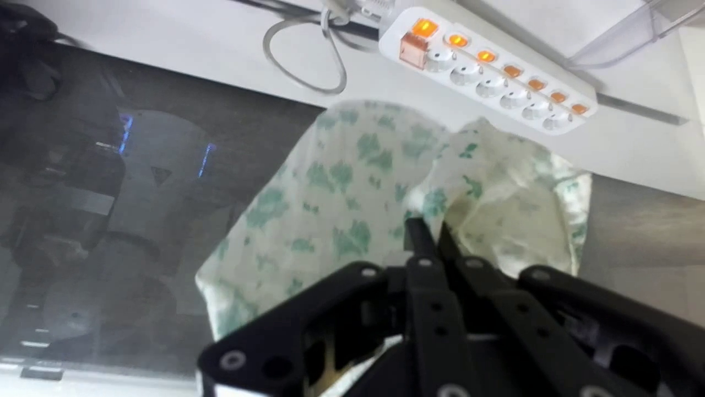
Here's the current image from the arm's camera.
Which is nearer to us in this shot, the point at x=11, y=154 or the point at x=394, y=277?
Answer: The point at x=394, y=277
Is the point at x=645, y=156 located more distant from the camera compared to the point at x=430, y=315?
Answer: Yes
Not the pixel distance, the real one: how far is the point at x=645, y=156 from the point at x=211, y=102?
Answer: 72.8cm
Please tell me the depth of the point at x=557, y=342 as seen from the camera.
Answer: 8.6cm
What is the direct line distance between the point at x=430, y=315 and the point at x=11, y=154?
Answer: 67.1cm
